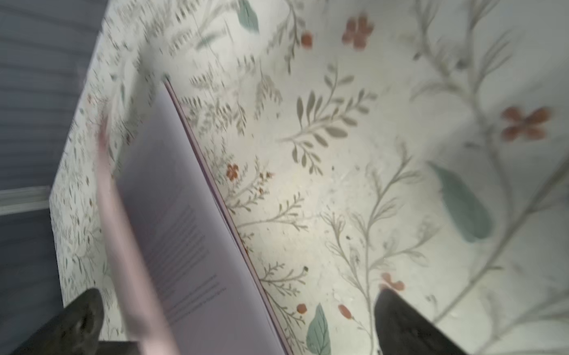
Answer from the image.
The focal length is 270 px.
From the camera, how far is the point at 556,282?
A. 23 centimeters B. 6 centimeters C. 12 centimeters
C. 12 centimeters
Seen from the camera, which is farther off, the point at 267,326 or the point at 398,238?
A. the point at 398,238 B. the point at 267,326
B. the point at 267,326
Tell me which of the point at 63,64 and the point at 427,94 sits nearer to the lens.
A. the point at 63,64 B. the point at 427,94
B. the point at 427,94
Tell me how far into the scene the point at 334,175 sits, measured from the camera.
A. 9 centimeters B. 17 centimeters
B. 17 centimeters
In this picture, how far from the camera is the point at 288,39?
A. 63 centimeters B. 9 centimeters C. 17 centimeters D. 33 centimeters
C. 17 centimeters
The point at 334,175 is how far from the point at 556,282?
A. 25 centimeters B. 9 centimeters C. 15 centimeters D. 5 centimeters
B. 9 centimeters
